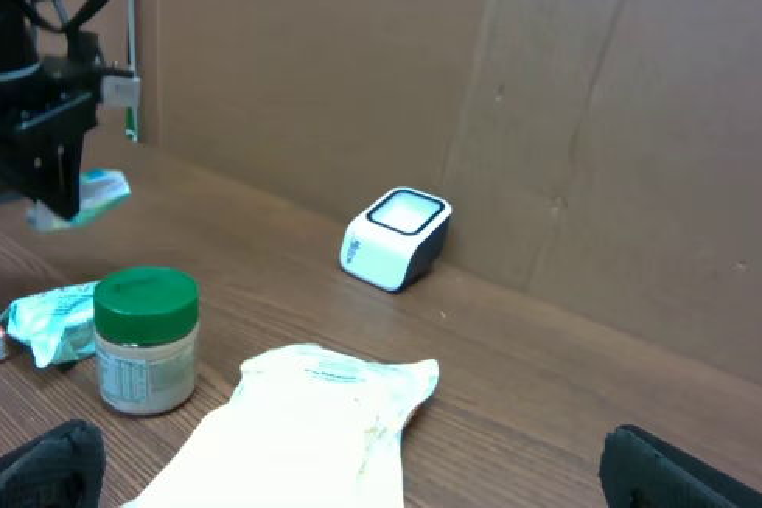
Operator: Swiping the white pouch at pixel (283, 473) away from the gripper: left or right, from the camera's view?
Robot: Left.
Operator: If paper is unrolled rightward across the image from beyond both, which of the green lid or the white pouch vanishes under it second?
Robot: The white pouch.
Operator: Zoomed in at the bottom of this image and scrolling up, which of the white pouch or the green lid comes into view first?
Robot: The white pouch.
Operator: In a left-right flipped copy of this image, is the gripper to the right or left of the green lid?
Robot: Left.
